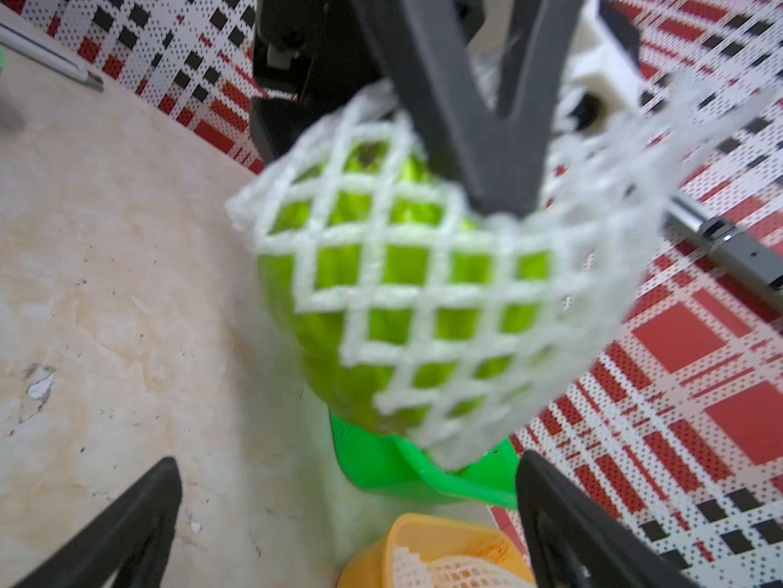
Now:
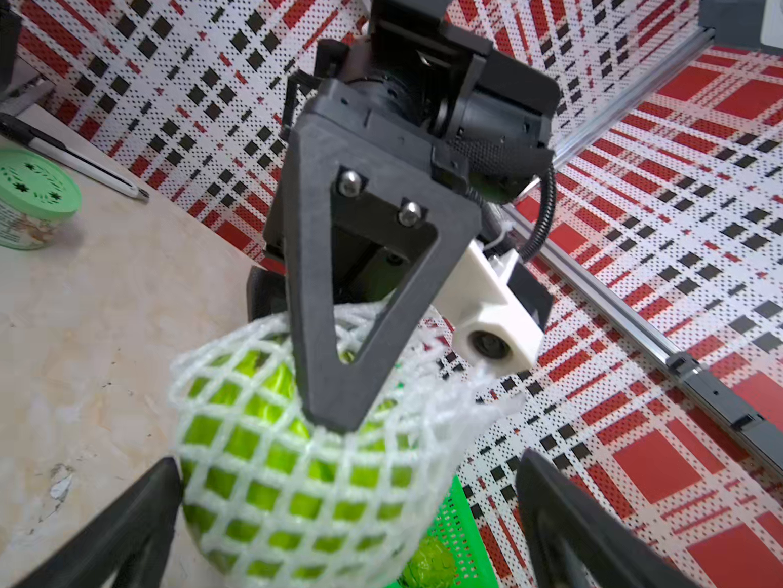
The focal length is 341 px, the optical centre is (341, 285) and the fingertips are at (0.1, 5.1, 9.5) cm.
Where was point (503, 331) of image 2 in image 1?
[601, 81]
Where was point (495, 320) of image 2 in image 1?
[592, 68]
